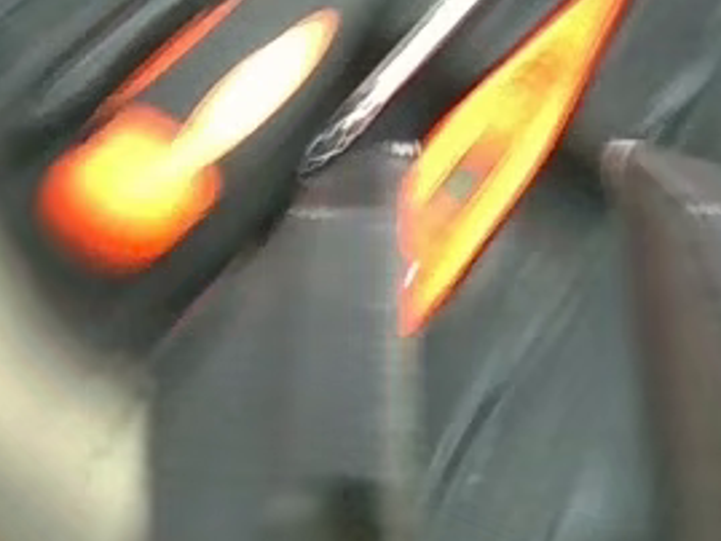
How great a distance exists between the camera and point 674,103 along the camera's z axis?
7.24 inches

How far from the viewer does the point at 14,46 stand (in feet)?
0.539

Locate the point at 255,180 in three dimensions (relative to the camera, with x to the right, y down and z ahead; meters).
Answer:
(-0.016, -0.014, 0.167)

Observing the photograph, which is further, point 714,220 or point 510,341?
point 510,341

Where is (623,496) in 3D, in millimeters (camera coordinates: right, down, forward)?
(39, 33, 160)

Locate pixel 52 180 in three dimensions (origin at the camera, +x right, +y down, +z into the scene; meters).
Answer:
(-0.046, -0.014, 0.162)

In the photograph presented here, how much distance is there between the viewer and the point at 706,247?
0.078 m

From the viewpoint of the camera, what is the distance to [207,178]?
16.3 cm

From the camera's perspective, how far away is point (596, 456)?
163 millimetres

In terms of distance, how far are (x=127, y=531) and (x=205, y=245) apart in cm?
4.2

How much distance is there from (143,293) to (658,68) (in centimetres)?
9.8

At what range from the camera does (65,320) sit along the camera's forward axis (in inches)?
6.07

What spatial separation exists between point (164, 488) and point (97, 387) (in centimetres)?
8.5

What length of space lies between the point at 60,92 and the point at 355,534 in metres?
0.113

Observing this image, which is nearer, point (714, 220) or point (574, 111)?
point (714, 220)

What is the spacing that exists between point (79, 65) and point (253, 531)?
4.49 inches

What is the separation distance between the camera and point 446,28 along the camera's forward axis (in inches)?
7.35

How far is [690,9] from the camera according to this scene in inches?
7.62

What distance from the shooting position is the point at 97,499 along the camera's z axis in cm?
15.7
